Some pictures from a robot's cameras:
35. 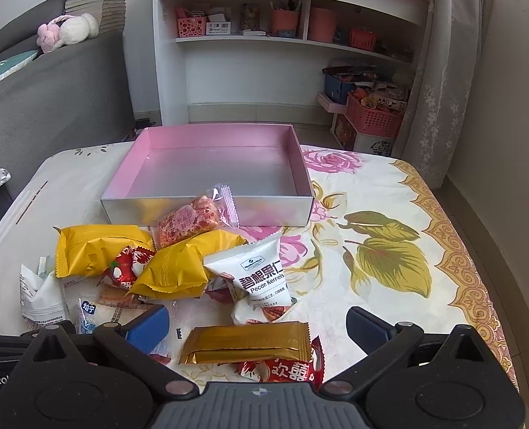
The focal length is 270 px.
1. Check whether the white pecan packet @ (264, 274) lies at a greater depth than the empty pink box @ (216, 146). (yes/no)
No.
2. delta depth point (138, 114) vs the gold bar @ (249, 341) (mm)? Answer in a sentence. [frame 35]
Point (138, 114) is farther from the camera than the gold bar @ (249, 341) by 952 millimeters.
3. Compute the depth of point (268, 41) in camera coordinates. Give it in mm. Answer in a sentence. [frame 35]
The estimated depth of point (268, 41) from the camera is 1040 millimeters.
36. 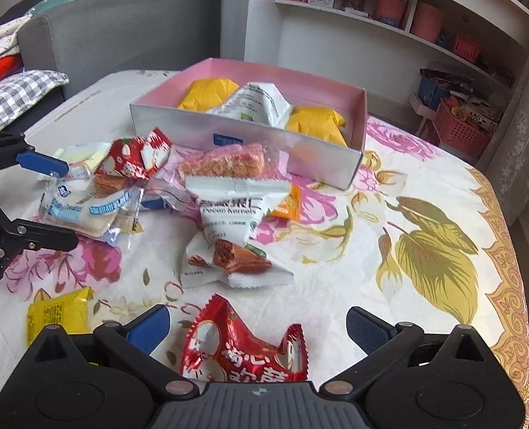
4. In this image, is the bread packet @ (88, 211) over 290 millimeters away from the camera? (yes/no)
No.
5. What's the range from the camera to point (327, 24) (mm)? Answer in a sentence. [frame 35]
The depth of point (327, 24) is 848 millimeters.
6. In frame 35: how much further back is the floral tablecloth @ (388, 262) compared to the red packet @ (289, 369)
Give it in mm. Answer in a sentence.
Taking the red packet @ (289, 369) as the reference, the floral tablecloth @ (388, 262) is farther away by 123 millimeters.
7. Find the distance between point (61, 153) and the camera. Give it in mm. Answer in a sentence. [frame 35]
Relative to the camera, point (61, 153) sits at a depth of 461 millimeters.
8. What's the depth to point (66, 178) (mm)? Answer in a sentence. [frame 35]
The z-distance from the camera to point (66, 178) is 391 millimeters.
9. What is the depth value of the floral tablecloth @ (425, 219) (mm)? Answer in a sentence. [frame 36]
The floral tablecloth @ (425, 219) appears at a camera distance of 249 millimeters.
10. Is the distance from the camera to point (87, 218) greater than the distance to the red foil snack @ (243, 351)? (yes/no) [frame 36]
Yes.
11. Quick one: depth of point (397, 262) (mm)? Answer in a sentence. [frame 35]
Point (397, 262) is at a depth of 302 millimeters.
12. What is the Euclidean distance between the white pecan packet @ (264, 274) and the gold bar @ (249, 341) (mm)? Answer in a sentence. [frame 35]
Measured point to point, the white pecan packet @ (264, 274) and the gold bar @ (249, 341) are 57 millimeters apart.
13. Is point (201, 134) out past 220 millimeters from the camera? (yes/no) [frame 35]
Yes.
